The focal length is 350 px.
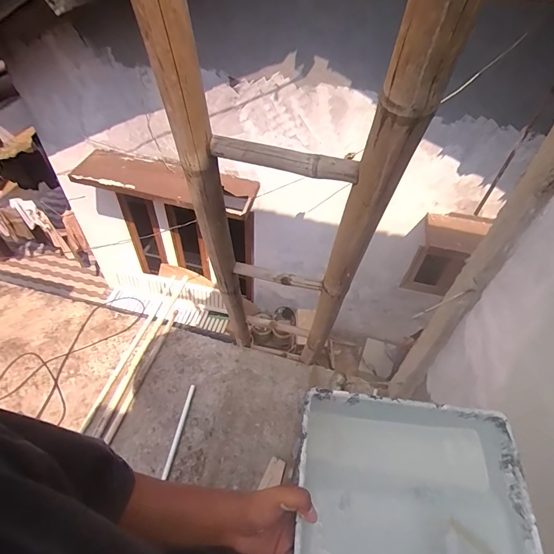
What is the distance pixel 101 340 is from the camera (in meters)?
1.799

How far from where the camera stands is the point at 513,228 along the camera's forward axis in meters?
0.836

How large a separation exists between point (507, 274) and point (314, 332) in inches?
26.06

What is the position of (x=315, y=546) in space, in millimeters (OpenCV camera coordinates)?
(46, 328, 430)

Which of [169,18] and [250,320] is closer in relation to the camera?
[169,18]

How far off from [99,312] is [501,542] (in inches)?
77.04

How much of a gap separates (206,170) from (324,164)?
220mm

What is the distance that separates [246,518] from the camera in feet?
1.345

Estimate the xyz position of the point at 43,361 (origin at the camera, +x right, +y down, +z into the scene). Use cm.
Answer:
(-111.4, 40.2, 168.9)

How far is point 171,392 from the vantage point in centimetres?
160.7

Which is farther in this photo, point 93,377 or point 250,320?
point 93,377

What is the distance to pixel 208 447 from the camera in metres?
1.476

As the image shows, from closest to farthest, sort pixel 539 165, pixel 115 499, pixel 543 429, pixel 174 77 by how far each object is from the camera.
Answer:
pixel 115 499 → pixel 174 77 → pixel 543 429 → pixel 539 165

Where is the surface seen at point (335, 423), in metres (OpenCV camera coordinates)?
(0.091, 0.225, 0.545)

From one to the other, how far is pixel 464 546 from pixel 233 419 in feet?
4.188

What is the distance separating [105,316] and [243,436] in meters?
1.000

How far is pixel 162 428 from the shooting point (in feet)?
4.926

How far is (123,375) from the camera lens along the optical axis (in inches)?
65.02

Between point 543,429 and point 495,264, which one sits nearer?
point 543,429

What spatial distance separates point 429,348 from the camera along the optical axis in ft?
4.032

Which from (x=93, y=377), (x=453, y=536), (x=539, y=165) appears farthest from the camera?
(x=93, y=377)

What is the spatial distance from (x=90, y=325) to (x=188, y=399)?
70.2cm

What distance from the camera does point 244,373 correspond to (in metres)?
1.699
